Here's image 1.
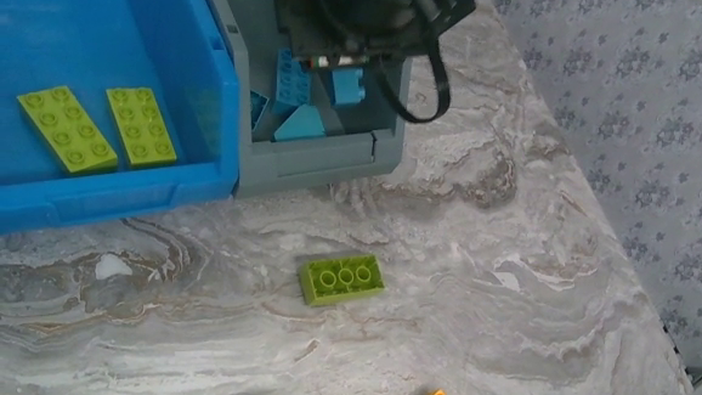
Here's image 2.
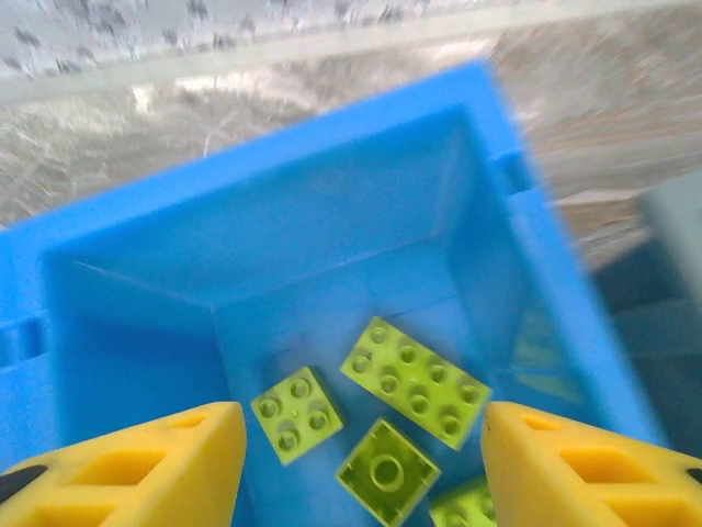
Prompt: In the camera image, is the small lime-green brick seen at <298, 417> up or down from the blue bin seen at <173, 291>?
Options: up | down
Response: down

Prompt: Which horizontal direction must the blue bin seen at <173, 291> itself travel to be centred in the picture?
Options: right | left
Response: right

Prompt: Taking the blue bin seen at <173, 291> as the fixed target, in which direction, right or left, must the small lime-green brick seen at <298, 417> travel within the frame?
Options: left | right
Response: left

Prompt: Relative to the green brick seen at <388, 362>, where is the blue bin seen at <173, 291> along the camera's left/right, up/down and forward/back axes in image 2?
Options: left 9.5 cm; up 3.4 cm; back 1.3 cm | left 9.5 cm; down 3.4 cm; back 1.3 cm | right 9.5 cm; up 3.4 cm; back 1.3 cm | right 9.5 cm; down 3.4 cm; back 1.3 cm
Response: left 9.5 cm; up 3.4 cm; back 1.3 cm

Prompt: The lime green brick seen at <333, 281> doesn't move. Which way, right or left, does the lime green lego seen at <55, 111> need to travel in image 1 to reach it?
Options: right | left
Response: right

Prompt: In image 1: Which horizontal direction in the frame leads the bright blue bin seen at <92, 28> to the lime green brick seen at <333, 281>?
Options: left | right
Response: right

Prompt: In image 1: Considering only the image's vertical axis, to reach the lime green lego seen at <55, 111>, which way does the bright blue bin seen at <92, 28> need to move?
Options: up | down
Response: down

